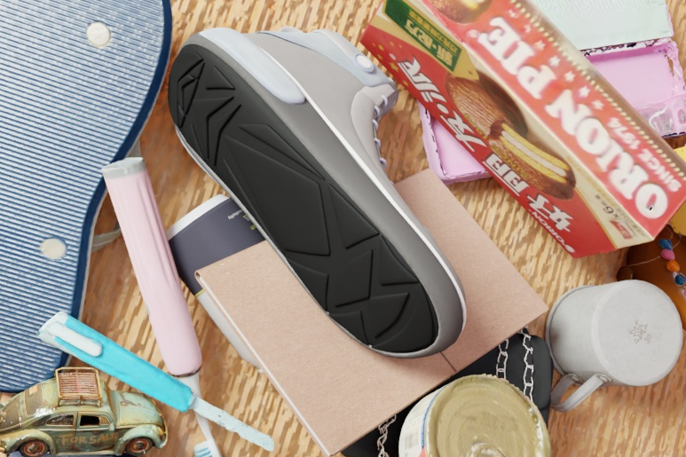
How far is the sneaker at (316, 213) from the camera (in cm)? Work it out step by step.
Edges: (194, 33), (456, 341)
Real span parallel to the image plane ≈ 26.8 cm
Span in the image = √((456 − 194)² + (341 − 33)²) = 404 px
Focal length ≈ 810 px
Depth = focal length × real span ÷ span in the image = 810 × 26.8 ÷ 404 = 53.7 cm
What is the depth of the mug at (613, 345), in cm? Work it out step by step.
Edges: (545, 339), (683, 339)
Real span parallel to the image plane ≈ 10.6 cm
Span in the image = 683 − 545 = 138 px
Depth = focal length × real span ÷ span in the image = 810 × 10.6 ÷ 138 = 62.2 cm
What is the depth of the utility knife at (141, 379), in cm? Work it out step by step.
Edges: (42, 324), (274, 442)
Real span parallel to the image plane ≈ 16.9 cm
Span in the image = √((274 − 42)² + (442 − 324)²) = 260 px
Depth = focal length × real span ÷ span in the image = 810 × 16.9 ÷ 260 = 52.6 cm
